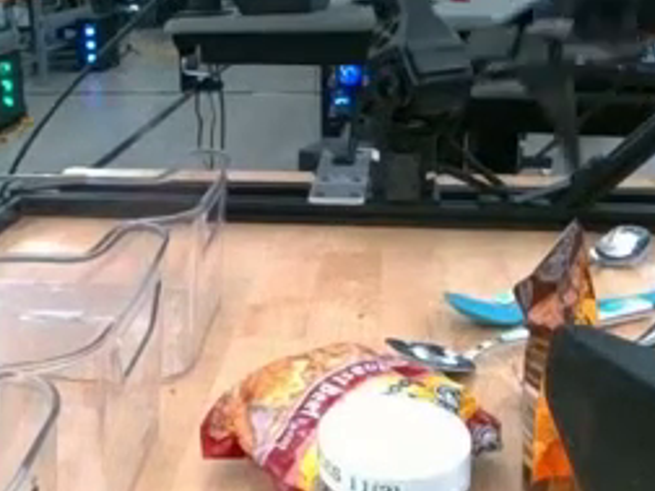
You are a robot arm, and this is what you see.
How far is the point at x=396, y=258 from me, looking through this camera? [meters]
0.698
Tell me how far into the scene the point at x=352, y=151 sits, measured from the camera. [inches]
35.4
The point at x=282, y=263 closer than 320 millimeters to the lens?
No
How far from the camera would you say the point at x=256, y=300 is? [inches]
24.3
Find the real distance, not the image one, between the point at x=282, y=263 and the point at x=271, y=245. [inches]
1.7
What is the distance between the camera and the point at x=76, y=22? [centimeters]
474.2
